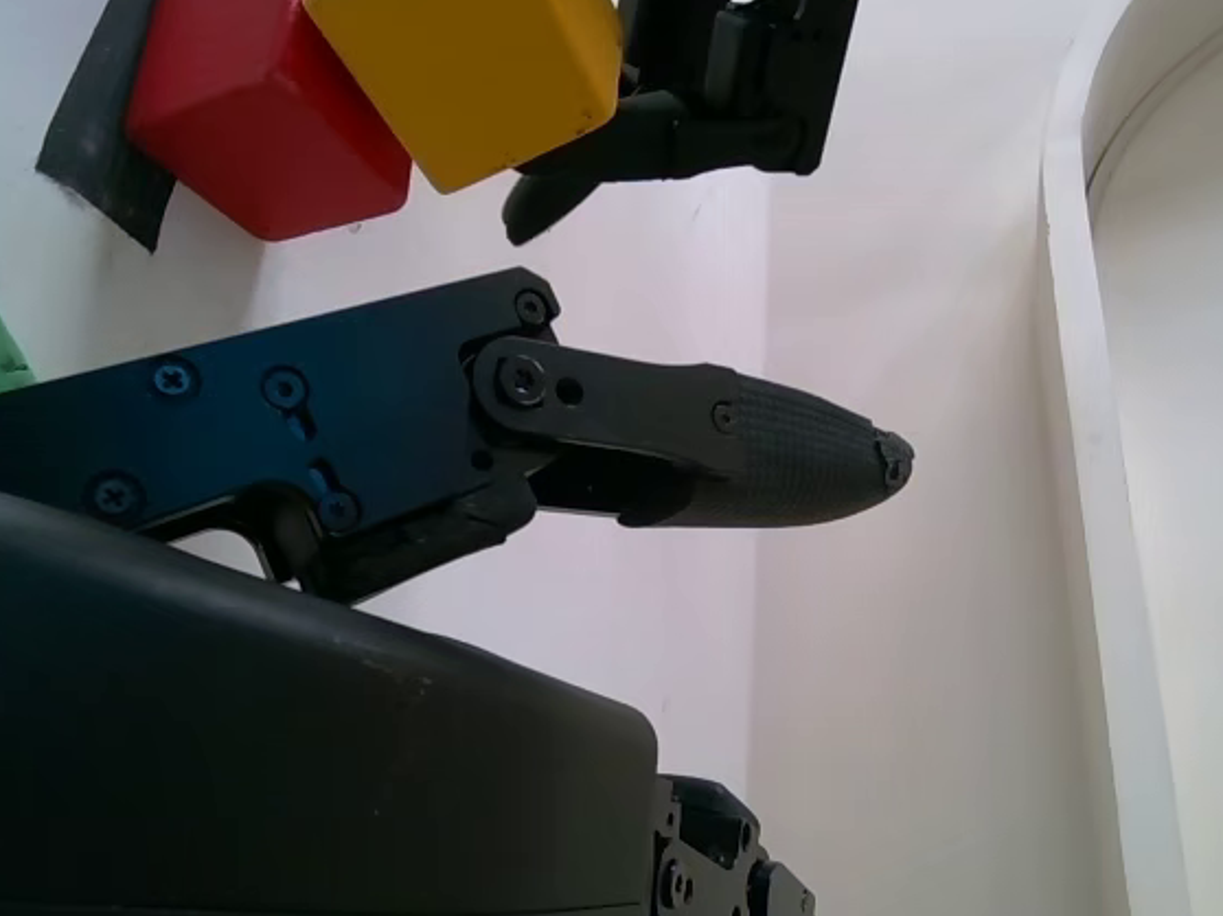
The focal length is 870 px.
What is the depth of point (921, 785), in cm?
57.7
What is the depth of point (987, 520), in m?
0.64
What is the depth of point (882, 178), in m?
0.80
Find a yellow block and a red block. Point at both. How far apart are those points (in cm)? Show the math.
Yellow block: at (487, 73), depth: about 17.3 cm
Red block: at (244, 106), depth: about 17.8 cm
Difference across the image: about 5.1 cm
Depth difference = 17.8 - 17.3 = 0.5 cm
Straight-line distance = sqrt(difference across the image^2 + depth difference^2) = sqrt(5.1^2 + 0.5^2) = 5.1 cm
